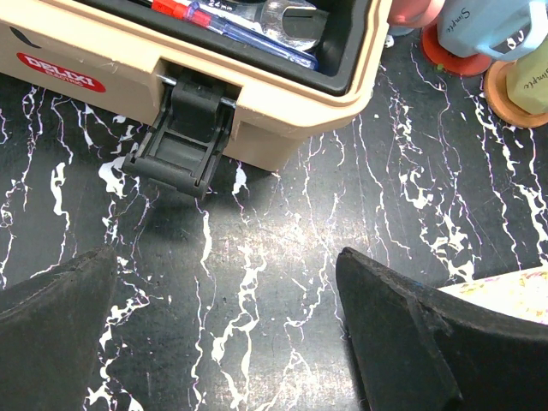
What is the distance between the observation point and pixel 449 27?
419 mm

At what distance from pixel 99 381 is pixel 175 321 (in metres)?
0.083

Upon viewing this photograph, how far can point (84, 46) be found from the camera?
0.640 feet

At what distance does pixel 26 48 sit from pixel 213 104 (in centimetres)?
17.2

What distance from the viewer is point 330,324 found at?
360mm

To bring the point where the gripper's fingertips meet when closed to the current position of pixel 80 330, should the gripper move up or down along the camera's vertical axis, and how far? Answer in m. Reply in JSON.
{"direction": "down", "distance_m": 0.019}

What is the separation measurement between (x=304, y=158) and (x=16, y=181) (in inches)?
11.29

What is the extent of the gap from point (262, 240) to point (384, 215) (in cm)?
13.0

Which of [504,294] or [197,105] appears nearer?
[197,105]

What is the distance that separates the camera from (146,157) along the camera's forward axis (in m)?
0.210

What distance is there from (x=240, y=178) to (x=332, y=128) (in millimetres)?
167

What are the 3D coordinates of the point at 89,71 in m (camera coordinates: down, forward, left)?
(-0.105, 0.275, 0.144)

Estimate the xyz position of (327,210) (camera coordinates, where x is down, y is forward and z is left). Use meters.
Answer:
(0.005, 0.385, -0.053)

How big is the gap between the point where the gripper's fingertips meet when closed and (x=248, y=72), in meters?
0.111

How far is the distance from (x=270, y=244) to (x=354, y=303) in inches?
9.28

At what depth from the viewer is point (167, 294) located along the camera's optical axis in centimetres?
33.6

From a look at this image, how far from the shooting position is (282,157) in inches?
12.99

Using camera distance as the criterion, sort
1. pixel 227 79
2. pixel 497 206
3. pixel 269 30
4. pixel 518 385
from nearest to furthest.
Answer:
pixel 518 385, pixel 227 79, pixel 269 30, pixel 497 206

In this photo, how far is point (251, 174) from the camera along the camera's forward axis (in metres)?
0.378

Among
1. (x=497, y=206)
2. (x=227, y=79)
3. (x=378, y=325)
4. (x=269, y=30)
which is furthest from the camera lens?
(x=497, y=206)

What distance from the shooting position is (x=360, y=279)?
12.6cm

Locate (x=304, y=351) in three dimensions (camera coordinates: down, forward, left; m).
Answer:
(0.137, 0.350, -0.028)

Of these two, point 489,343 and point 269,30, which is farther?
point 269,30

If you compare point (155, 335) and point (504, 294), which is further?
point (504, 294)

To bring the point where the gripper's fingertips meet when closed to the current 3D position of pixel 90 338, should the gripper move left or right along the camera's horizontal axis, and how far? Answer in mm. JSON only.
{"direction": "left", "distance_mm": 41}

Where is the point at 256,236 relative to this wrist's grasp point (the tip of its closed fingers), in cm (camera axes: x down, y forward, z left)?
(1.1, 21.7, -0.2)

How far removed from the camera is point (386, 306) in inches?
4.21
